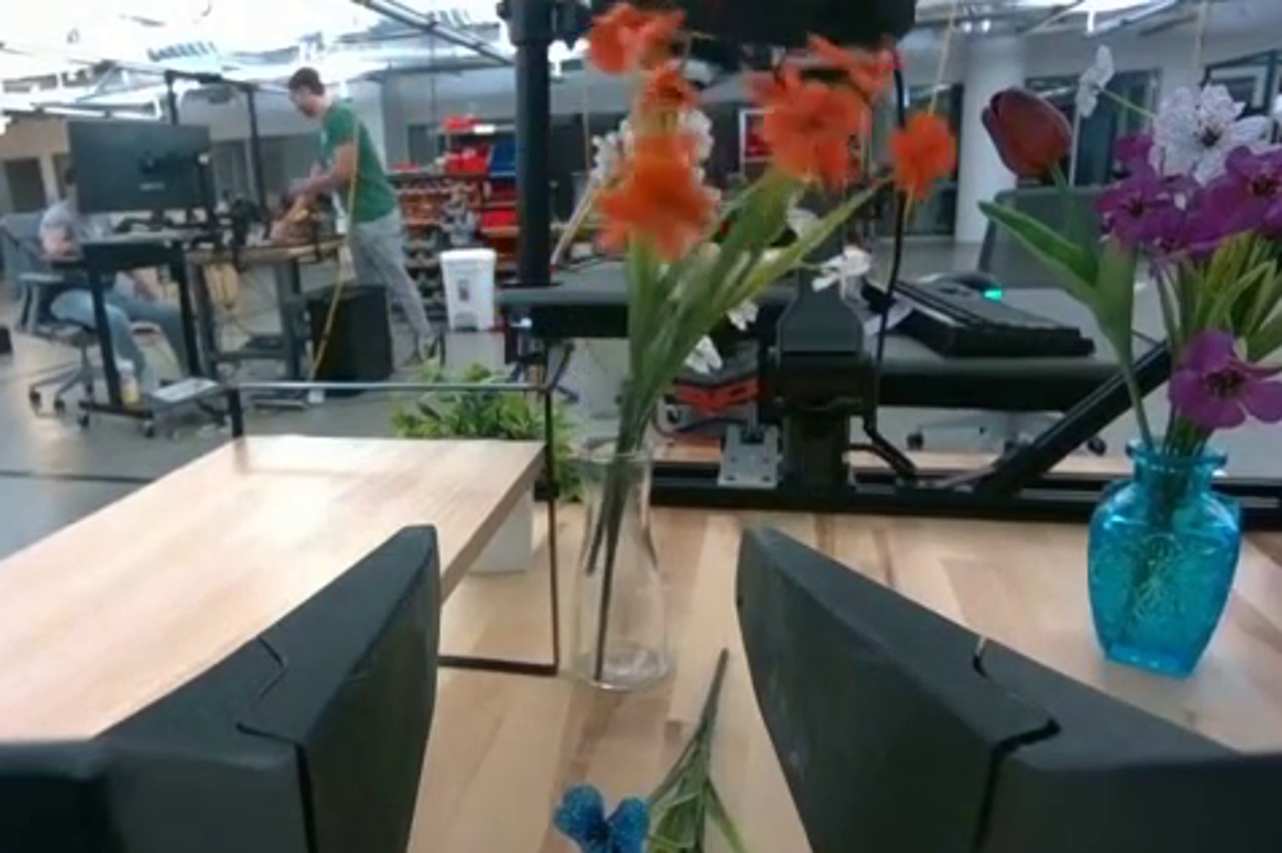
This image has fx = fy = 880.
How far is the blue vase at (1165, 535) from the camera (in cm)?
52.5
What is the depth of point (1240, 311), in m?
0.430
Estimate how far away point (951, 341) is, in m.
1.205
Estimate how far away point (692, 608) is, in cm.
58.5
